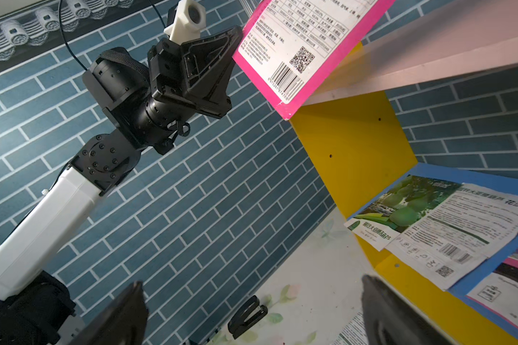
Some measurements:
Prompt: What's the distance to the seed bag at (x=328, y=12) from the camera position?
A. 40.9 centimeters
B. 58.5 centimeters
C. 20.1 centimeters
D. 28.6 centimeters
Response: C.

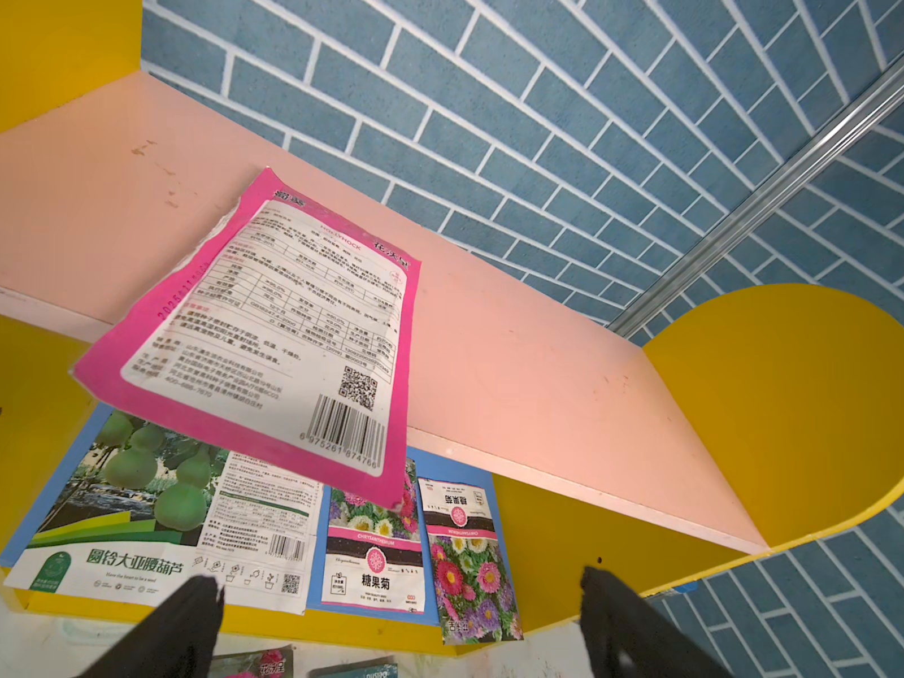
Prompt: What's the distance to the gourd packet at (x=150, y=499) from the camera position?
A. 156.1 centimeters
B. 72.1 centimeters
C. 33.3 centimeters
Response: C.

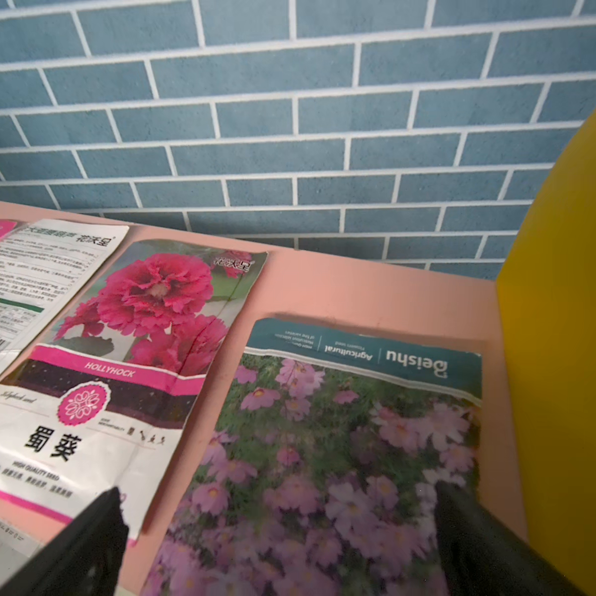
Prompt: What's the distance to the pink-flower seed bag at (x=332, y=438) from the camera position?
A. 68.8 centimeters
B. 6.6 centimeters
C. 14.4 centimeters
D. 31.5 centimeters
Response: C.

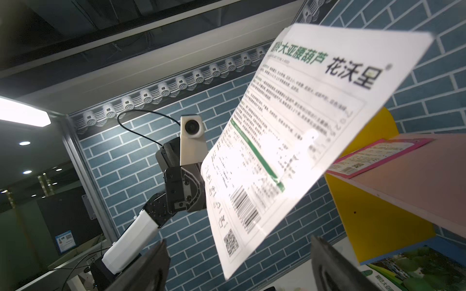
Prompt: What's the distance to the white seed bag at (x=290, y=141) from the camera position?
A. 5.7 centimeters
B. 9.8 centimeters
C. 16.8 centimeters
D. 3.3 centimeters
Response: B.

